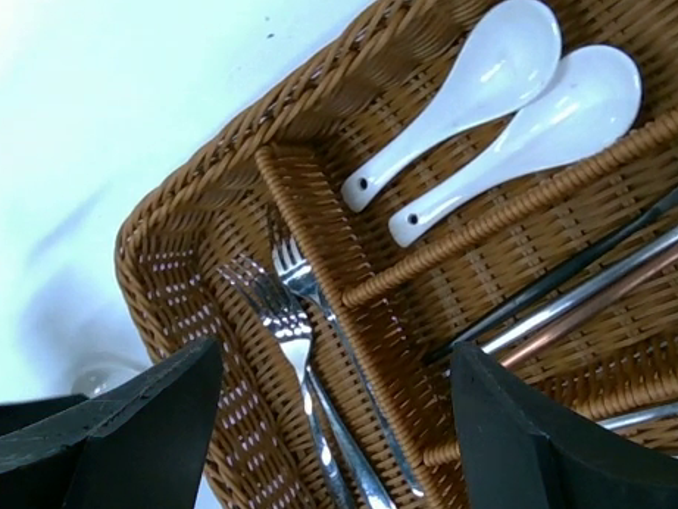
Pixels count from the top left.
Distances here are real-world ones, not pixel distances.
Checking: how far is the spot at column 597, row 308 from the spot at column 187, row 43? Answer in a sentence.
Going straight from the spot at column 597, row 308 to the spot at column 187, row 43 covers 28.9 cm.
Which is further off, the spot at column 215, row 299 or the spot at column 212, row 166? Answer in a sentence.
Of the spot at column 215, row 299 and the spot at column 212, row 166, the one farther from the camera is the spot at column 215, row 299.
Looking at this photo, what's the depth of the spot at column 111, row 499? Answer in a sentence.
The spot at column 111, row 499 sits 8.3 cm from the camera.
